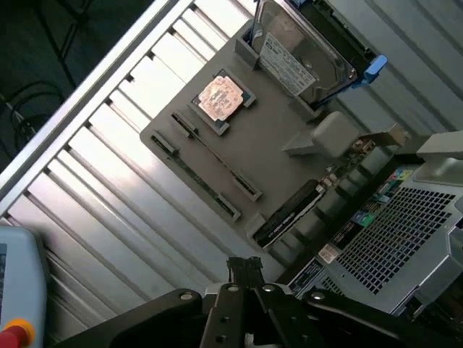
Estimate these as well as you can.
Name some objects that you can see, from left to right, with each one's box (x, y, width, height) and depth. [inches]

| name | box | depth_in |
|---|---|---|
| computer processor chip | [198, 75, 45, 46] | 13.4 |
| computer processor chip | [251, 0, 106, 107] | 9.8 |
| grey desktop computer | [281, 146, 182, 193] | 9.9 |

